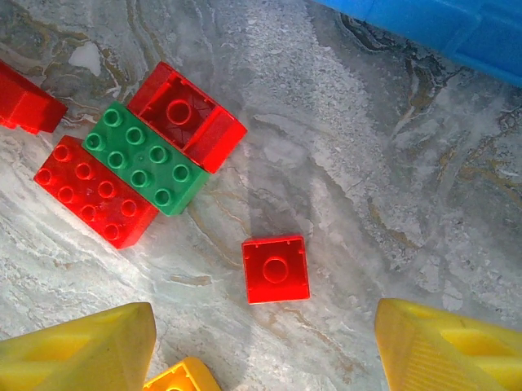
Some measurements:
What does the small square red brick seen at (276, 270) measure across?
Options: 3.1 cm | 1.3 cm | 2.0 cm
3.1 cm
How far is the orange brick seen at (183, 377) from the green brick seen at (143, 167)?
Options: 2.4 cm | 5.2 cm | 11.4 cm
11.4 cm
